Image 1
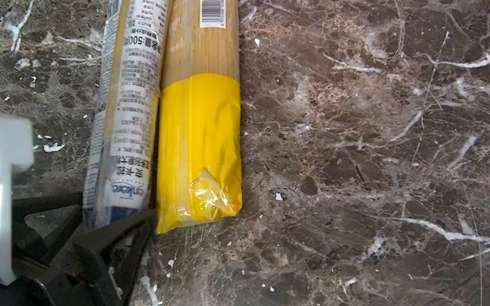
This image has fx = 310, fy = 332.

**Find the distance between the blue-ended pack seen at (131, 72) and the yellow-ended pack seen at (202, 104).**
About 7 centimetres

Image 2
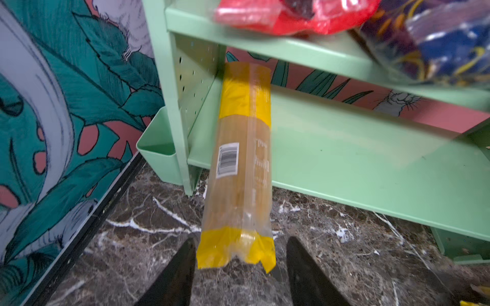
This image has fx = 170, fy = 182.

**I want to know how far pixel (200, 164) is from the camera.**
About 22 centimetres

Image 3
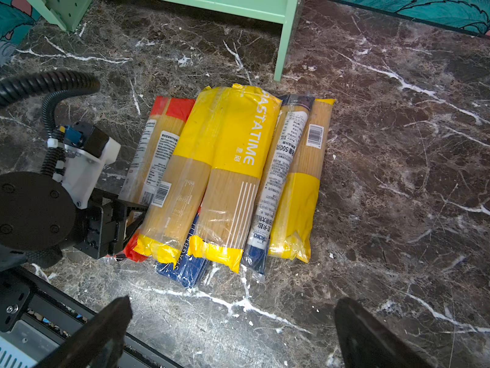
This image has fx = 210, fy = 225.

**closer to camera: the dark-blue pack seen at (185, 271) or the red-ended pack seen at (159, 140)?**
The dark-blue pack

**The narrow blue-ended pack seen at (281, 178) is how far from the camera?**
About 31 centimetres

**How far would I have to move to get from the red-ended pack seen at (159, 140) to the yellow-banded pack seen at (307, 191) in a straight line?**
About 26 centimetres

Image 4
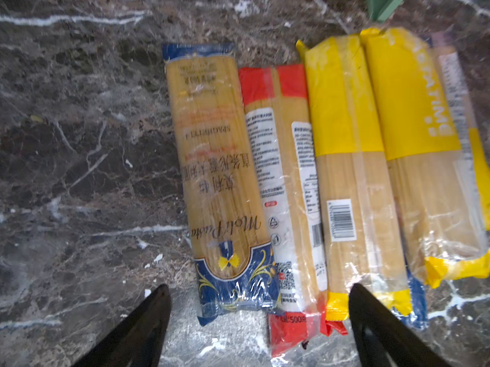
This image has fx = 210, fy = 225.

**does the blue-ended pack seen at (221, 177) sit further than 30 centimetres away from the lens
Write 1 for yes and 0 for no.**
0

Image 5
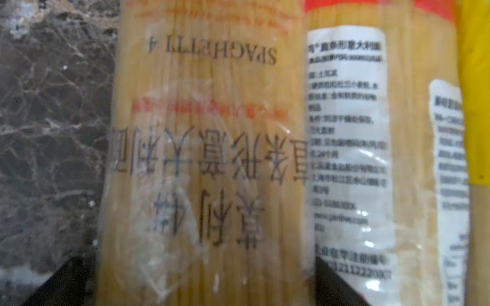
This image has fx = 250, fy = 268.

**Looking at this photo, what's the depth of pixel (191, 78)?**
About 8 centimetres

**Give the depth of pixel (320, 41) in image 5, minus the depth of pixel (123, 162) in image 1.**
-14 centimetres

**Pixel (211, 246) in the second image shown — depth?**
About 15 centimetres

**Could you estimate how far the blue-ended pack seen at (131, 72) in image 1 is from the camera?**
About 28 centimetres

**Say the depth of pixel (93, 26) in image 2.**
About 23 centimetres

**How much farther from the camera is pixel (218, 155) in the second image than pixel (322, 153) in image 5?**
9 centimetres

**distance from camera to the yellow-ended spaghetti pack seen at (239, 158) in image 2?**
About 19 centimetres

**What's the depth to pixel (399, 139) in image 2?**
About 30 centimetres

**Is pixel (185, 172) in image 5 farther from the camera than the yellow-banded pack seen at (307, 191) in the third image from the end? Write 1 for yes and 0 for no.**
0

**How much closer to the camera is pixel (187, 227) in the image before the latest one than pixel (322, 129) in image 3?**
13 centimetres

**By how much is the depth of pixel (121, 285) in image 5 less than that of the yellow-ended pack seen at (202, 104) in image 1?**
21 centimetres

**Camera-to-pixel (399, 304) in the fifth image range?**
About 10 centimetres

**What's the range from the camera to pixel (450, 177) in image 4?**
About 20 centimetres

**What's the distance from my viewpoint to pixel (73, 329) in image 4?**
About 20 centimetres

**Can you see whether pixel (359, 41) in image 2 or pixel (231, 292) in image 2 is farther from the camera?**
Pixel (231, 292) in image 2

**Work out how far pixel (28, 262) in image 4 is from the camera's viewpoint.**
About 20 centimetres

